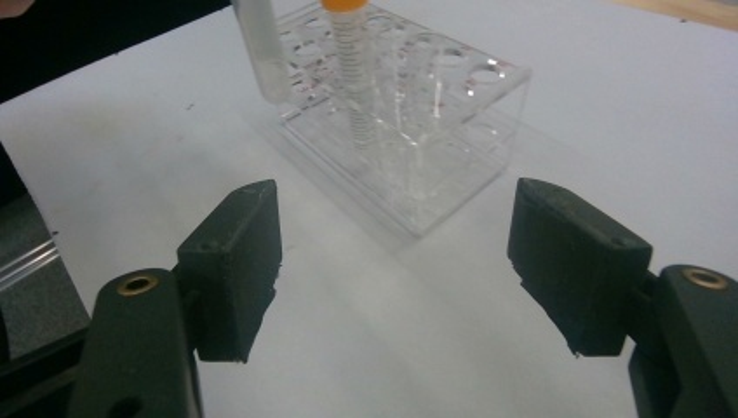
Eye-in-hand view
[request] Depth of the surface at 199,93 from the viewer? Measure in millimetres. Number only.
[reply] 334
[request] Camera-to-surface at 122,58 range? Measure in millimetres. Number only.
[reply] 387
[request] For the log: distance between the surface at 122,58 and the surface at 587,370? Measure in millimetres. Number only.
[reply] 473
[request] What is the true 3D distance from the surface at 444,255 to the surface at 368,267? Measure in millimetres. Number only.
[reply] 43
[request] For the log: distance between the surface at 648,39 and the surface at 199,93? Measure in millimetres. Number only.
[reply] 393
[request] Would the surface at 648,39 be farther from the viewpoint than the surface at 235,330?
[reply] Yep
